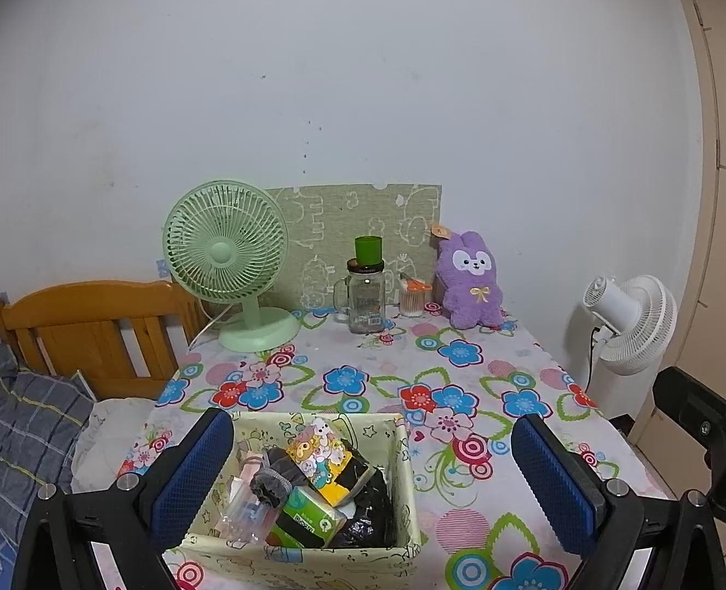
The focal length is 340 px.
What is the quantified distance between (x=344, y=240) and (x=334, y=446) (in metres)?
0.532

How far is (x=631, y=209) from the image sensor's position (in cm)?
75.4

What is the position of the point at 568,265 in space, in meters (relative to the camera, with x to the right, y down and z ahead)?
(0.572, -0.091, 0.809)

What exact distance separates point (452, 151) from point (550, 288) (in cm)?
46.4

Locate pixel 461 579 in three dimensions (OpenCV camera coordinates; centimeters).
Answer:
(9.0, 26.0, 21.6)

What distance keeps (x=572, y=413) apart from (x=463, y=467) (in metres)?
0.206

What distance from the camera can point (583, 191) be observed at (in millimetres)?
732

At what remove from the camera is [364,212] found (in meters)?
0.723

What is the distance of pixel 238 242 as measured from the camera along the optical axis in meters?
0.492

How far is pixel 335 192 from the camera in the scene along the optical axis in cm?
70.2

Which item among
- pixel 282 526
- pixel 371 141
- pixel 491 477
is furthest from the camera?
pixel 371 141

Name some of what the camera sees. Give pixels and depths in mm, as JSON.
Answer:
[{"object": "purple plush bunny", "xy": [469, 283], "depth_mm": 670}, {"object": "pale yellow fabric box", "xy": [307, 557], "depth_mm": 174}, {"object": "small orange-lidded cup", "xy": [413, 299], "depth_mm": 720}, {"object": "flowered table", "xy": [422, 375], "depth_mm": 530}, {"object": "grey rolled sock", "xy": [272, 479], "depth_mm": 260}, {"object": "white fan", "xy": [634, 321], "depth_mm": 655}]

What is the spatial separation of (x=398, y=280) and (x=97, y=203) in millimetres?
798

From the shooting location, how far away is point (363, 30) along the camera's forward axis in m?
0.560

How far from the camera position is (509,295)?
82.7 cm

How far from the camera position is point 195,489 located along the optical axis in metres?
0.076

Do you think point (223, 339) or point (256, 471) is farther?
point (223, 339)
